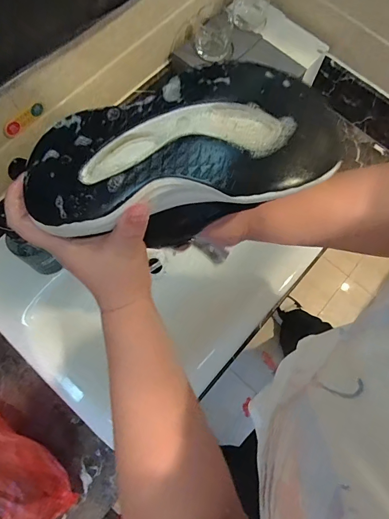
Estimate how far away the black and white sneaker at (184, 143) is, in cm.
27.8
